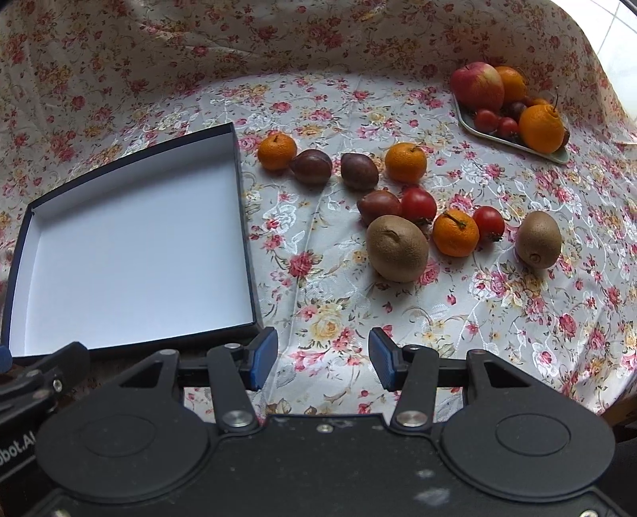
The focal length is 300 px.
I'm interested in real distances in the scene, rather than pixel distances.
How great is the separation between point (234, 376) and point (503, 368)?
77 millimetres

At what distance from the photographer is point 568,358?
0.677ft

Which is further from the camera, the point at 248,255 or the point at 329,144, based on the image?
the point at 329,144

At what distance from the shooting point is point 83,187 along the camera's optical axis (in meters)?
0.270

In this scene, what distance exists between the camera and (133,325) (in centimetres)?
22.6

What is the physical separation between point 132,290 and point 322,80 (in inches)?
14.71

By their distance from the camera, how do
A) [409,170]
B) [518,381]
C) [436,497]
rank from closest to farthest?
[436,497]
[518,381]
[409,170]

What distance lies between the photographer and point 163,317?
0.753 feet

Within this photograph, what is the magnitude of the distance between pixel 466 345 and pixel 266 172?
0.253 meters

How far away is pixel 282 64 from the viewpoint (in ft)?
1.318

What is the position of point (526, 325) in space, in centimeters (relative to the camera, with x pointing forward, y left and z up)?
(22.3, -18.3, -5.9)

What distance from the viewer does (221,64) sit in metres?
0.384

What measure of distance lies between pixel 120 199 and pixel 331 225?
25.2cm

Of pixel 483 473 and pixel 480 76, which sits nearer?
pixel 483 473

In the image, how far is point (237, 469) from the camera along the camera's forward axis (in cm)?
4.2

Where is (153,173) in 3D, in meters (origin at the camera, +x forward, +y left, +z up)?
(0.296, 0.204, 0.102)

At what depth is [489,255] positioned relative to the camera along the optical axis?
25.7cm

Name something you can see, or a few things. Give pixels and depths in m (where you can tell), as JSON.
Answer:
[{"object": "small tray", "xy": [513, 141], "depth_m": 0.326}, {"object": "floral cloth", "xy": [318, 95], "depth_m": 0.362}, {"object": "box", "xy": [240, 224]}, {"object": "large kiwi", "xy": [397, 248], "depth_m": 0.209}, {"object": "apple", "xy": [476, 85], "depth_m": 0.298}]
